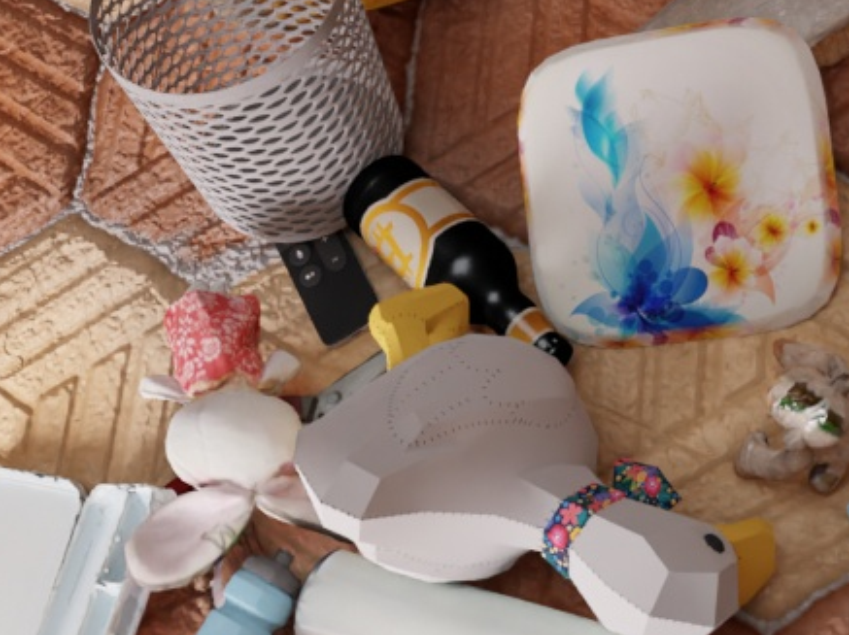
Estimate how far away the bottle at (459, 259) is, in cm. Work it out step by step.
Edges: (356, 176), (569, 364)
True size ≈ 17.4 cm
Size in pixels = sqrt((569 - 356)^2 + (364 - 176)^2) = 284 px
Focal length ≈ 1780 px
Depth = focal length * true size / size in pixels = 1780 * 17.4 / 284 = 109.1 cm
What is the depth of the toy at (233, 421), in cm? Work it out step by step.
Edges: (196, 288), (171, 589)
True size ≈ 18.2 cm
Size in pixels = sqrt((196 - 171)^2 + (589 - 288)^2) = 302 px
Depth = focal length * true size / size in pixels = 1780 * 18.2 / 302 = 107.3 cm
